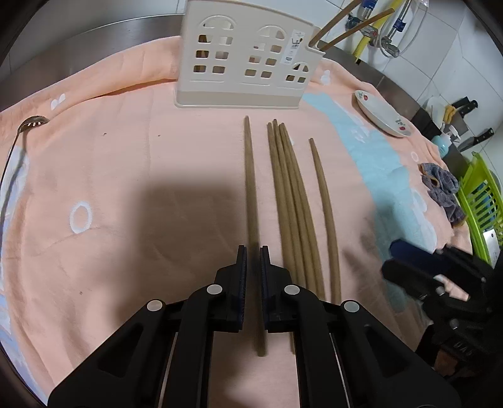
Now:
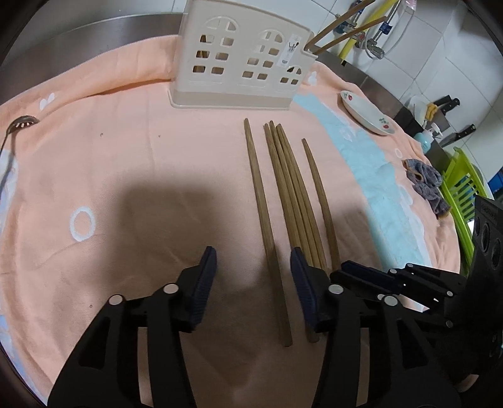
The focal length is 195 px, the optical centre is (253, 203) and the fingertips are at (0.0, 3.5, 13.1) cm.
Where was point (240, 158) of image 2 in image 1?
[236, 157]
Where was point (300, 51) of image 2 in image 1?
[304, 47]
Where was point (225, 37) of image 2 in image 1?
[223, 36]
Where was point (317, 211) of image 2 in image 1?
[318, 215]
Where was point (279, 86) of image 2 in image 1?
[285, 84]
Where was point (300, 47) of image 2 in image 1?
[304, 44]
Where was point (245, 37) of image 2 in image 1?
[244, 35]
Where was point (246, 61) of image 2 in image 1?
[248, 59]
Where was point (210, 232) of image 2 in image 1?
[196, 231]
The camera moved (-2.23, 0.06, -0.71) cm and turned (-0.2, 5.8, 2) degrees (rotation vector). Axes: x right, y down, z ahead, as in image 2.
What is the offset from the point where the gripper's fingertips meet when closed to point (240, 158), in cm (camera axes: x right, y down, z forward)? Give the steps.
Match in image 1: (236, 157)
Lens distortion: small
With the camera's turn undone = (236, 157) rotated by (0.2, -5.8, -2) degrees = (214, 157)
Disparity in x = 214 - 240 = -26 px
Pixels from centre = 214 - 253 = -39 px
Depth = (focal length * move right - pixels from centre * move ahead) / disparity = (195 * (-2.23) - (-39) * (-0.71)) / (-26) = (-434.85 - 27.69) / (-26) = -462.54 / (-26) = 17.8 cm
Right of the camera = (x - centre x) * depth / focal length = (240 - 253) * 17.8 / 195 = -1.2 cm
Down from the camera = (y - centre y) * depth / focal length = (158 - 203) * 17.8 / 195 = -4.1 cm
From the fingertips = (right, down, depth) - fingertips = (-1.2, -4.1, 17.8) - (0.0, 3.5, 13.1) = (-1.2, -7.6, 4.7) cm
Would closing now pinch that exact spot? no
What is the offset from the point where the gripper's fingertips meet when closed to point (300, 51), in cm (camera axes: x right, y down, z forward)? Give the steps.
Match in image 1: (304, 47)
Lens distortion: large, but it mostly cancels out here
With the camera's turn undone = (304, 47) rotated by (0.2, -5.8, -2) degrees = (278, 48)
Disparity in x = 278 - 300 = -22 px
Pixels from centre = 278 - 253 = 25 px
Depth = (focal length * move right - pixels from centre * move ahead) / disparity = (195 * (-2.23) - 25 * (-0.71)) / (-22) = (-434.85 - (-17.75)) / (-22) = -417.1 / (-22) = 19.0 cm
Right of the camera ≈ 6.1 cm
Down from the camera ≈ -19.8 cm
From the fingertips = (right, down, depth) - fingertips = (6.1, -19.8, 19.0) - (0.0, 3.5, 13.1) = (6.1, -23.3, 5.9) cm
Would closing now pinch that exact spot? no
